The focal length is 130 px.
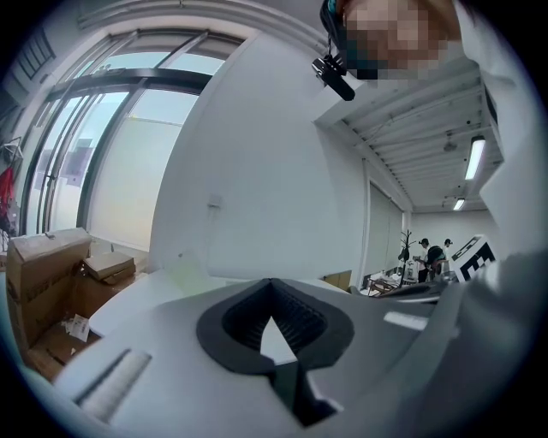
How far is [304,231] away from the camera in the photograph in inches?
44.44

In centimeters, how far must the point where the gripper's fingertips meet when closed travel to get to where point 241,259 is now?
84.5

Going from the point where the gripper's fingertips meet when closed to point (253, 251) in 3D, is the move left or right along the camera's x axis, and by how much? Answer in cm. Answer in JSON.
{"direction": "left", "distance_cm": 14.0}

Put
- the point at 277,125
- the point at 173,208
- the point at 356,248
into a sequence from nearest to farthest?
1. the point at 173,208
2. the point at 277,125
3. the point at 356,248

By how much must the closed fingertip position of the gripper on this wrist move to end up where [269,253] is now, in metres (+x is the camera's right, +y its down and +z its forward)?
(-0.021, 0.240, 0.862)

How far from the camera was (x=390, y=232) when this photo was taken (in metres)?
2.67

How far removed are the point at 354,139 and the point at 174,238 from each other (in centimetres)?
241.8

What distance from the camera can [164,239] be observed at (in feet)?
2.23

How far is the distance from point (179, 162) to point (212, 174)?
0.801 feet

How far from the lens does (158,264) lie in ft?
2.10

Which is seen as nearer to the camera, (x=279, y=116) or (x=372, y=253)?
(x=279, y=116)

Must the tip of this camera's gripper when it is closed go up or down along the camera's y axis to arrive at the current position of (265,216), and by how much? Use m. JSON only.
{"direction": "up", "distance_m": 0.046}

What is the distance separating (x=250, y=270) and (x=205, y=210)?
0.54 m

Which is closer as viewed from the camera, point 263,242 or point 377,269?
point 263,242

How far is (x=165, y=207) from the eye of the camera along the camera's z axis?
68.3 centimetres

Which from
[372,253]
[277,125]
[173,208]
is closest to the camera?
[173,208]

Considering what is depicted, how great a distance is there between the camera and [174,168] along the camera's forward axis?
0.71 m

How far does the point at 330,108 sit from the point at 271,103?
25.90 inches

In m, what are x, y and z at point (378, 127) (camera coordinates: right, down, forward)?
(1.601, -1.310, 1.351)

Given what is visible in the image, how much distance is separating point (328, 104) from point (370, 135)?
1.01 meters

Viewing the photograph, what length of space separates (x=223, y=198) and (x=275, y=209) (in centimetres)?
40.1

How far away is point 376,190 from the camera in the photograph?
2317mm

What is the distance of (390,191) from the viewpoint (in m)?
2.52

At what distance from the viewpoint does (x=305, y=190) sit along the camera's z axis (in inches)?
45.96

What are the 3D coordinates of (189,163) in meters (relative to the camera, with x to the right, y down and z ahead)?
(-0.562, -0.361, 0.770)

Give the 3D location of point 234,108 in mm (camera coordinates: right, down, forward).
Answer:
(-322, -948, 914)

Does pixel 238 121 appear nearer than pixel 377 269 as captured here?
Yes
